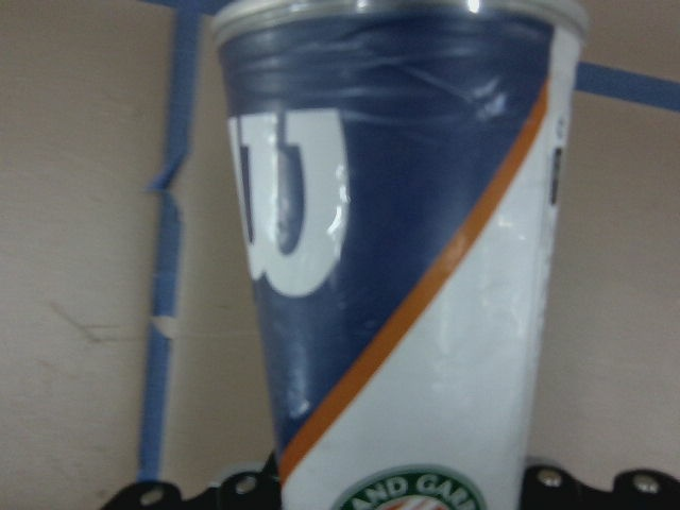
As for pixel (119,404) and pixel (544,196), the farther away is pixel (119,404).
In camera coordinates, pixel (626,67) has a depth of 180 mm.
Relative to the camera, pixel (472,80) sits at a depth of 85 mm.
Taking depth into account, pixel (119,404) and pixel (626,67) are 244 mm apart.
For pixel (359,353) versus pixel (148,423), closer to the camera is pixel (359,353).
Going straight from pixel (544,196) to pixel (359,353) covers 54 mm.
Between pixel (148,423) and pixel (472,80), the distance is 197 mm.
